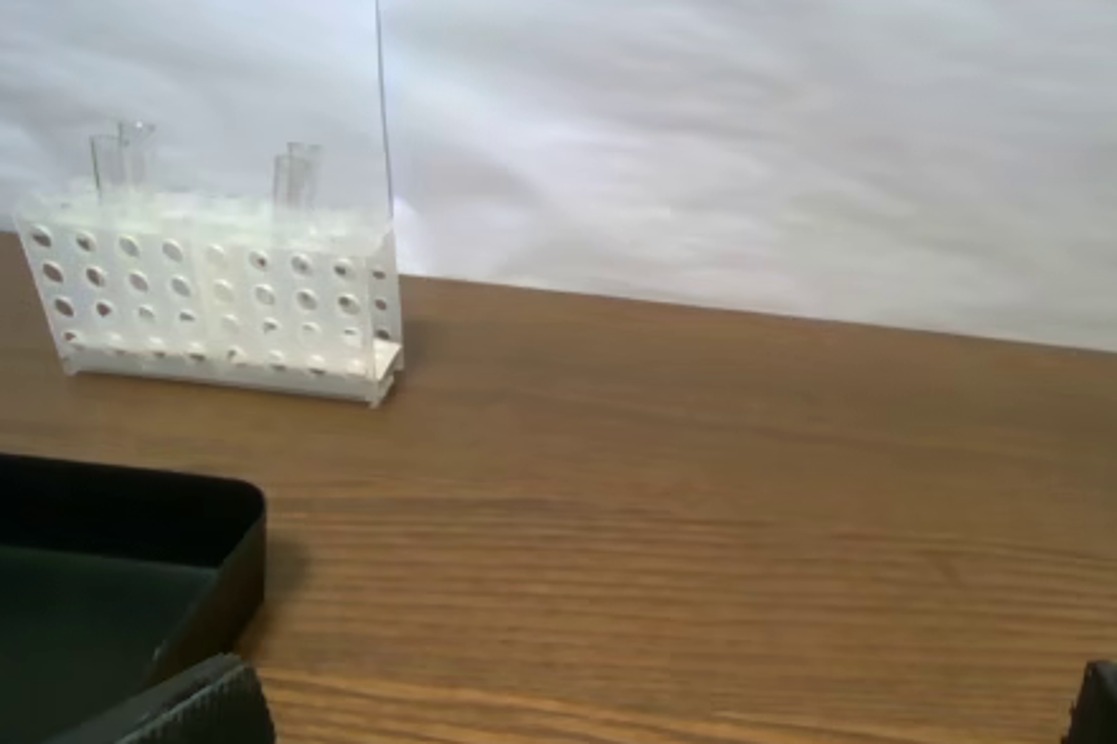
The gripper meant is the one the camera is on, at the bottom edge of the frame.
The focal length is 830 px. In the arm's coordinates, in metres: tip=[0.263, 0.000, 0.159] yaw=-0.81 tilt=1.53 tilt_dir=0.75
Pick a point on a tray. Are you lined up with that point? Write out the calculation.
Tray: pixel (64, 575)
Spot straight below the gripper: below the picture
Gap right in the picture ≈ -0.234 m
Gap up in the picture ≈ 0.191 m
Picture right, in the arm's axes = (cos(yaw), sin(yaw)) = (cos(-0.81), sin(-0.81)) = (0.689, -0.724)
Picture up, in the arm's axes = (-sin(yaw), cos(yaw)) = (0.724, 0.689)
Move = gap right × picture right + gap up × picture up = -0.234 × (0.689, -0.724) + 0.191 × (0.724, 0.689) = (-0.023, 0.301) m
Goal = tip + move = (0.263, 0.000) + (-0.023, 0.301) = (0.240, 0.301) m
Length of the move = √((-0.023)² + 0.301²) = 0.302 m
Lined up (within 0.02 m)? 0.302 ≥ 0.02, so no
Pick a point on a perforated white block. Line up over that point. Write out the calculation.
Perforated white block: pixel (209, 293)
Spot straight below the gripper: below the picture
Gap right in the picture ≈ -0.244 m
Gap up in the picture ≈ 0.355 m
Picture right, in the arm's axes = (cos(yaw), sin(yaw)) = (cos(-0.81), sin(-0.81)) = (0.689, -0.724)
Picture up, in the arm's axes = (-sin(yaw), cos(yaw)) = (0.724, 0.689)
Move = gap right × picture right + gap up × picture up = -0.244 × (0.689, -0.724) + 0.355 × (0.724, 0.689) = (0.089, 0.421) m
Goal = tip + move = (0.263, 0.000) + (0.089, 0.421) = (0.352, 0.421) m
Length of the move = √(0.089² + 0.421²) = 0.430 m
Lined up already (within 0.02 m)? 0.430 ≥ 0.02, so no
